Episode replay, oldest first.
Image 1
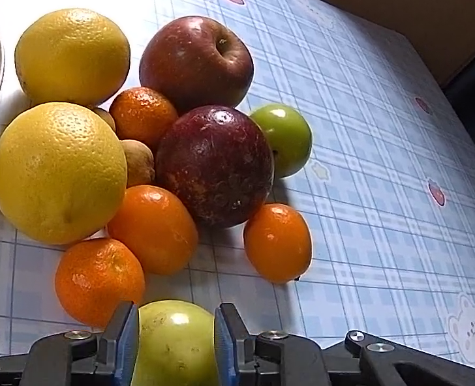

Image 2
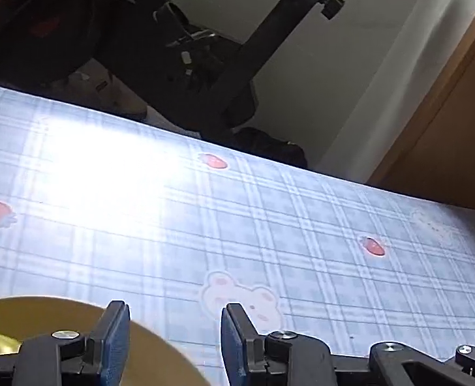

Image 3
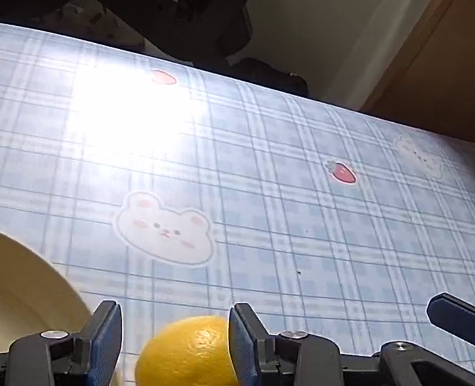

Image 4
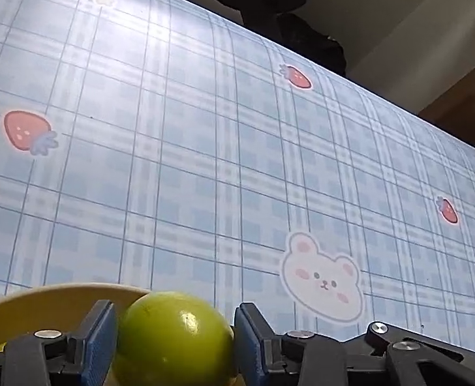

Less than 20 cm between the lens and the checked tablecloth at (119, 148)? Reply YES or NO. NO.
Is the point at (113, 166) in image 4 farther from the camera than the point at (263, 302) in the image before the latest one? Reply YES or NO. NO.
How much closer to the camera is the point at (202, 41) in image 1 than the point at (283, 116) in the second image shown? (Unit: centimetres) 111.5 cm.
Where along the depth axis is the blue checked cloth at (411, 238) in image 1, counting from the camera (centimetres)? 36.9 cm.
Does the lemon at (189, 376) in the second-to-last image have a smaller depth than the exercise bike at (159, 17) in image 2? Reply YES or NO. YES.
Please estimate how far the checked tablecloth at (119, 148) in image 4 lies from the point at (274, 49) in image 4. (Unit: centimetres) 18.6 cm.
